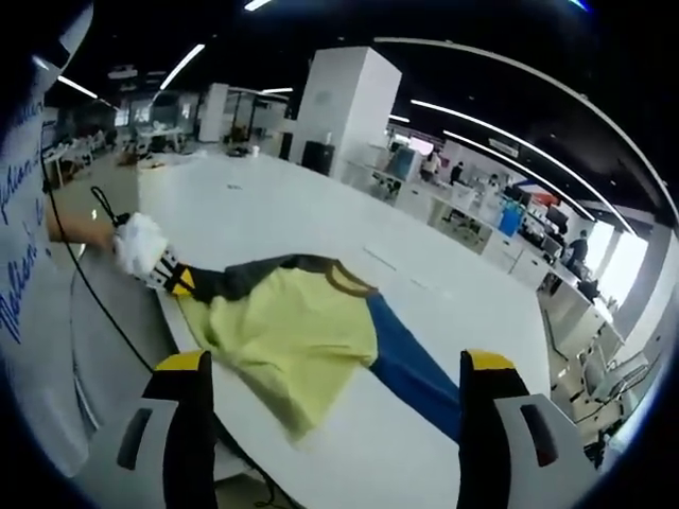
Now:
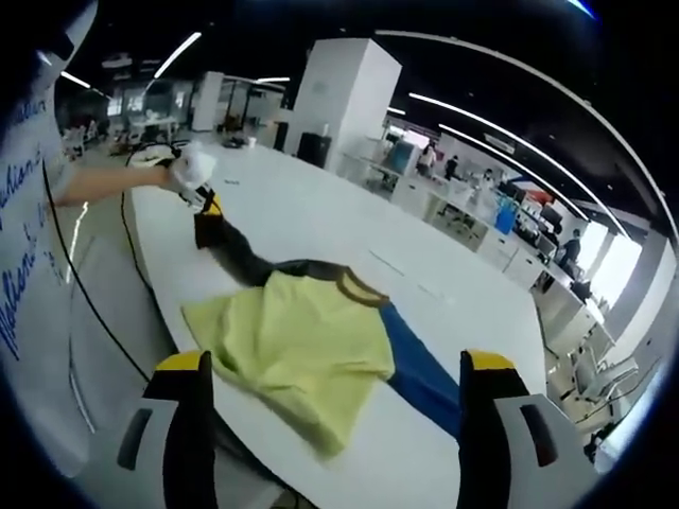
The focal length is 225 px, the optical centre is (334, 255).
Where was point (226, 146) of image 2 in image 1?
[230, 155]
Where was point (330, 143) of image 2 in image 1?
[334, 151]
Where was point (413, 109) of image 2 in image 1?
[416, 116]
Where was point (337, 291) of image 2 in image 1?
[326, 282]
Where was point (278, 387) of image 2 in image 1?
[255, 362]
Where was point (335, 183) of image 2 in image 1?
[335, 188]
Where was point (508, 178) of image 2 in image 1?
[514, 182]
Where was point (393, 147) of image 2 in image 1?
[395, 154]
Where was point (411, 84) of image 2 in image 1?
[412, 91]
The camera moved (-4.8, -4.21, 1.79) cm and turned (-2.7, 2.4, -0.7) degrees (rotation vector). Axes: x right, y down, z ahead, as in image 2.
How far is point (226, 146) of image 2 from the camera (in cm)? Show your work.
In image 1: (230, 155)
Lens distortion: too large to triangulate
Estimated depth ≈ 141.9 cm
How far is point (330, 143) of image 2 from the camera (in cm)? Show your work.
In image 1: (334, 151)
Lens distortion: too large to triangulate
Estimated depth ≈ 276.1 cm
